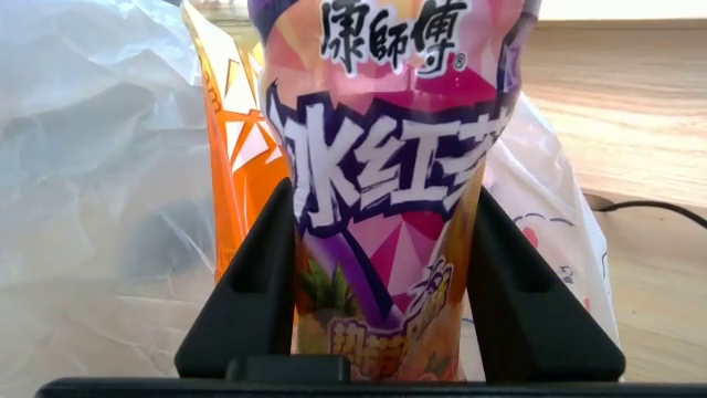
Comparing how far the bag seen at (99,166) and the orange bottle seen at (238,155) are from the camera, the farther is the bag.
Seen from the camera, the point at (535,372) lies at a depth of 2.7 in.
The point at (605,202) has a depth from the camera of 14.4 in.
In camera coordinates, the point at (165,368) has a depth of 6.9 in.
